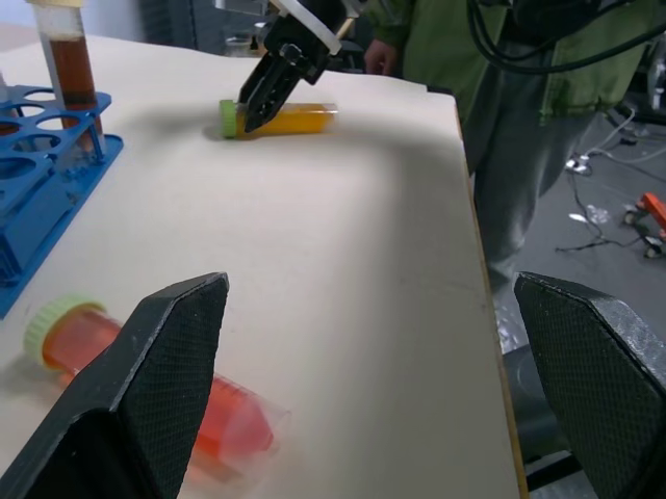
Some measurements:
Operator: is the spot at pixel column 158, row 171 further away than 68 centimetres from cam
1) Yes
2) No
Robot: 2) No
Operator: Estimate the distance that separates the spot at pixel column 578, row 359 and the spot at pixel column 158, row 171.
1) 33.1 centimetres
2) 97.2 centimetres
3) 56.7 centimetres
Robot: 1) 33.1 centimetres
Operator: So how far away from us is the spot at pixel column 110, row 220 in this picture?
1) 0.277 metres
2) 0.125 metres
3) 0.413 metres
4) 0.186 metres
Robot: 1) 0.277 metres
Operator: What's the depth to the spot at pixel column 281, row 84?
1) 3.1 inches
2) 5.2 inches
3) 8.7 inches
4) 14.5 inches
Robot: 4) 14.5 inches
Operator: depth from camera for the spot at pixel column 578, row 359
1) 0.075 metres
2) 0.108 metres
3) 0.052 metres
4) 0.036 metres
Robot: 1) 0.075 metres
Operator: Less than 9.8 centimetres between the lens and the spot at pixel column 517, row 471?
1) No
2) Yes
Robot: 1) No
